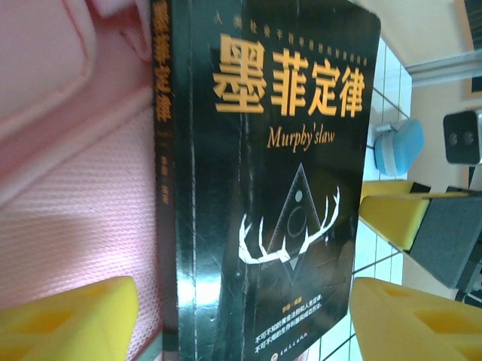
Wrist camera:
> Is the gripper going to be short of the cover at (263, 82) even after moving 3.4 cm in the direction it points?
yep
> The gripper should point straight at the cover at (263, 82). How far must it move in each in-plane direction? Give it in centimeters.
Approximately 0.9 cm right and 5.4 cm up.
